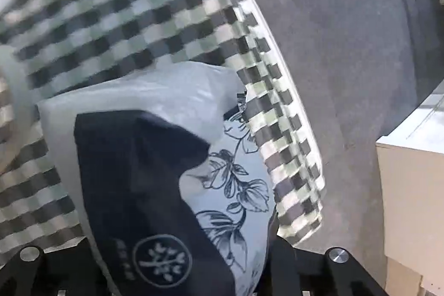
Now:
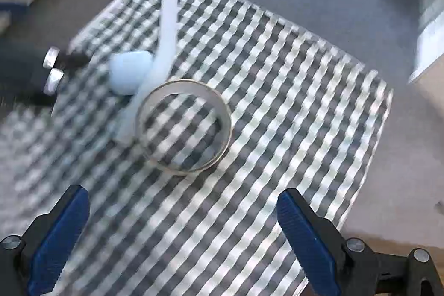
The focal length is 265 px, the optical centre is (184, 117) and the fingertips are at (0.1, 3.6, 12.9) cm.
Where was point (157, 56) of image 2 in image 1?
out of view
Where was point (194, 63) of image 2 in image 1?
[50, 4]
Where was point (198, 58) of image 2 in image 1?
out of view
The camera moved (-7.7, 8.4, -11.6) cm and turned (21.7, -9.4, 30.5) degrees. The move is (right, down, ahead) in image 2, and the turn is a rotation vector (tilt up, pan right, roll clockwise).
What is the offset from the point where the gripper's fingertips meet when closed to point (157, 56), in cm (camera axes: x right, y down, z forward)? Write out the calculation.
Same point in image 1: out of view, so can't triangulate
Depth ≈ 25.3 cm
Right of the camera ≈ -2.6 cm
Down from the camera ≈ -6.0 cm
Offset = (right, down, depth) − fingertips = (-2.6, -6.0, 25.3) − (0.1, 3.6, 12.9) = (-2.7, -9.6, 12.4) cm
Between the fingers? no
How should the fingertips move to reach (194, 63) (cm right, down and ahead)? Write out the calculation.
Same point in image 1: (50, 4)
Lens distortion: noticeable, but triangulation still works here
Without the rotation = (50, 4) rotated by (-21.7, 9.4, -30.5) degrees = (94, 173)
Disparity in y = 173 − 63 = 110 px
Pixels from centre = 173 − 117 = 56 px
Depth = (focal length × move down − pixels from centre × move ahead) ÷ disparity = (265 × 8.4 − 56 × (-11.6)) ÷ 110 = (2226 − (-649.6)) ÷ 110 = 2875.6 ÷ 110 = 26.1 cm
Right of the camera = (x − centre x) × depth ÷ focal length = (194 − 184) × 26.1 ÷ 265 = 1.0 cm
Down from the camera = (y − centre y) × depth ÷ focal length = (63 − 117) × 26.1 ÷ 265 = -5.3 cm
Offset = (right, down, depth) − fingertips = (1.0, -5.3, 26.1) − (0.1, 3.6, 12.9) = (0.9, -8.9, 13.2) cm
Between the fingers? no
